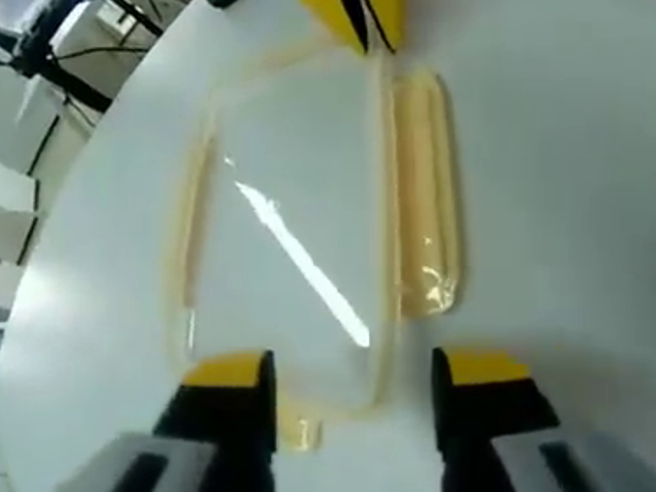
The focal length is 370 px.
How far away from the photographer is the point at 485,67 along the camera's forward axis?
5.86 inches

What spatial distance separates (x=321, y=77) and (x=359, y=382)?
0.167m

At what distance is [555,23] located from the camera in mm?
131

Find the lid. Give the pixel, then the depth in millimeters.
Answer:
(289, 226), 188 millimeters

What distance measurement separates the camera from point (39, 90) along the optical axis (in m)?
1.235

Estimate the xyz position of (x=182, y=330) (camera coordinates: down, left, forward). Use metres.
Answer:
(0.055, 0.091, 0.215)

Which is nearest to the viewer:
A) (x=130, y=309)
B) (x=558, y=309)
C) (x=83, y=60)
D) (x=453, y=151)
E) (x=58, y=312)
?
(x=558, y=309)

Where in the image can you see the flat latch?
(422, 191)

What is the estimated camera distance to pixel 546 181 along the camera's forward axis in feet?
0.417

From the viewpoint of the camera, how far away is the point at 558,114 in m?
0.127

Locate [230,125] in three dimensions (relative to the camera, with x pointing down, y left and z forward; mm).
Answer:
(-80, 68, 235)

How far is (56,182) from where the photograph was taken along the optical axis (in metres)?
2.741

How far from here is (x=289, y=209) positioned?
0.191 m

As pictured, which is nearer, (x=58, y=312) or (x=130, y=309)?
(x=130, y=309)

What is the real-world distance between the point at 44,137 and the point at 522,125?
4.861 meters

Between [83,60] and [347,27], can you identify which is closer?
[347,27]

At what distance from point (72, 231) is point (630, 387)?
488mm

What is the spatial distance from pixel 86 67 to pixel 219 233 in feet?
7.218

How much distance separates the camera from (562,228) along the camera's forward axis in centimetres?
12.1
